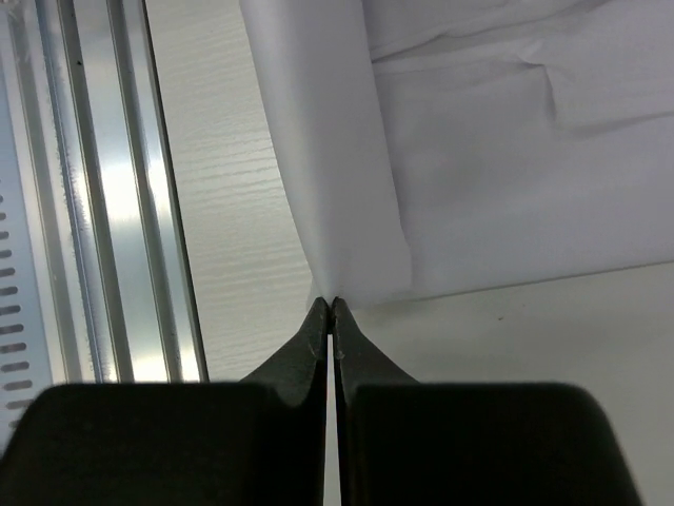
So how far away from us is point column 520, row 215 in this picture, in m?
0.207 meters

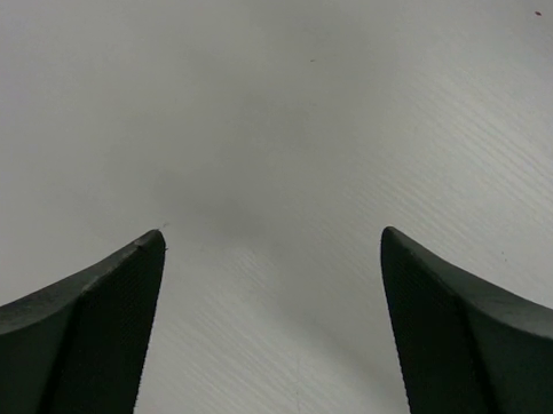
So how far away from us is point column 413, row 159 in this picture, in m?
0.271 meters

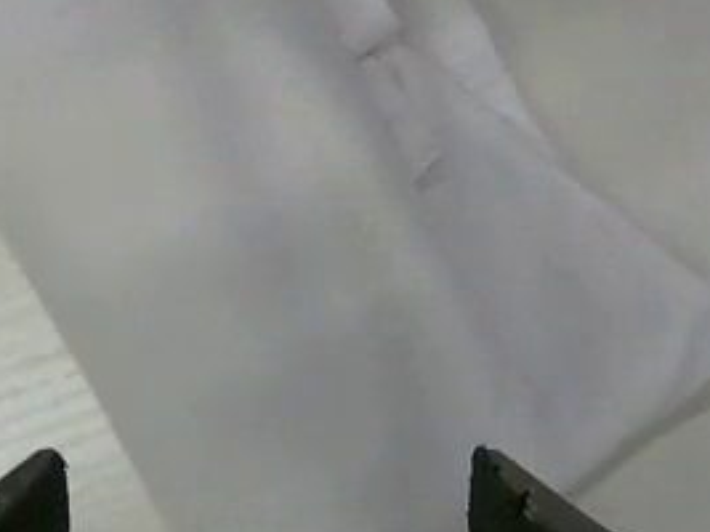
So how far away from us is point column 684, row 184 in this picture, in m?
0.280 meters

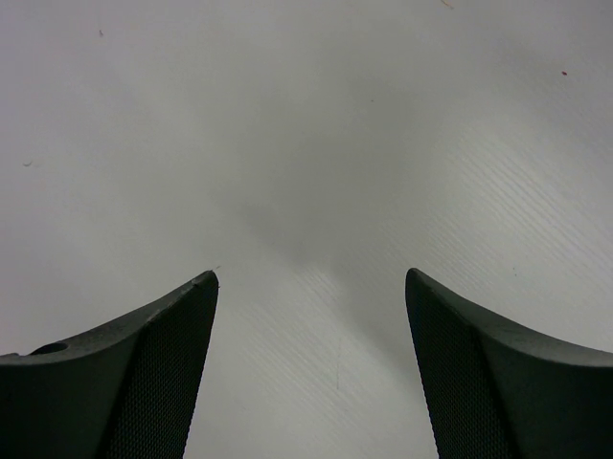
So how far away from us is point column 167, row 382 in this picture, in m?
0.098 meters

